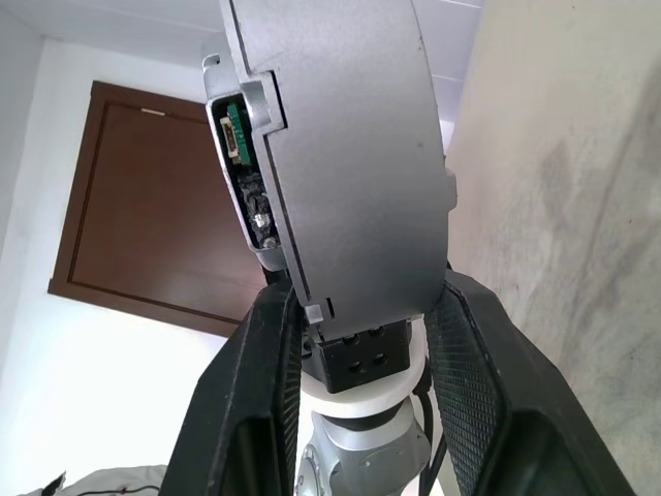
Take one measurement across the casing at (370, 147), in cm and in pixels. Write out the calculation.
True size ≈ 3.3 cm
Edges: (261, 173), (440, 132)
Size in pixels = √((440 - 261)² + (173 - 132)²) = 184 px
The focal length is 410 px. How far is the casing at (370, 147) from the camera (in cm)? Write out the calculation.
Depth = focal length × true size / size in pixels = 410 × 3.3 / 184 = 7.4 cm
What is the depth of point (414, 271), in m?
0.081
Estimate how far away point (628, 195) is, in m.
0.197
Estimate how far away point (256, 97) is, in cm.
7.0
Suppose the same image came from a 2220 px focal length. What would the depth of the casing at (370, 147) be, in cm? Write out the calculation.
Depth = focal length × true size / size in pixels = 2220 × 3.3 / 184 = 39.8 cm
